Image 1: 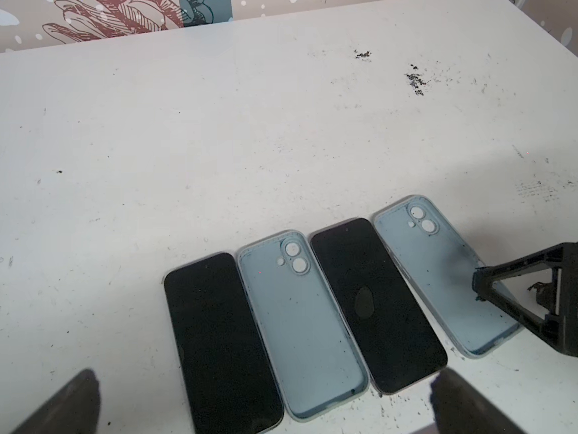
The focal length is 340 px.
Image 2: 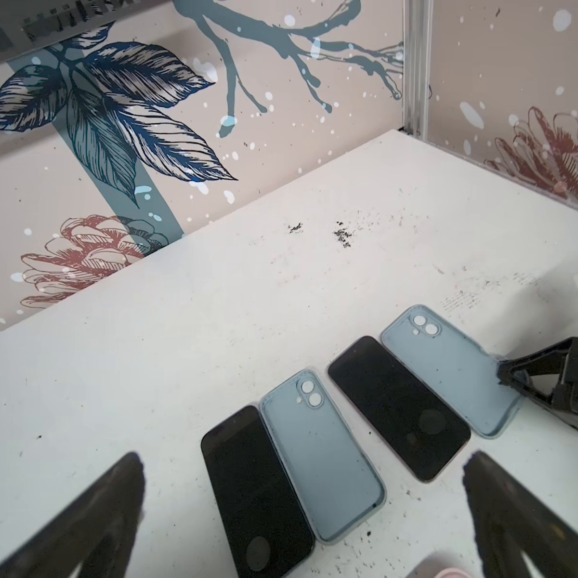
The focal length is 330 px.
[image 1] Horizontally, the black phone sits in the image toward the right.
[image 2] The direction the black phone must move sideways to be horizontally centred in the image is left.
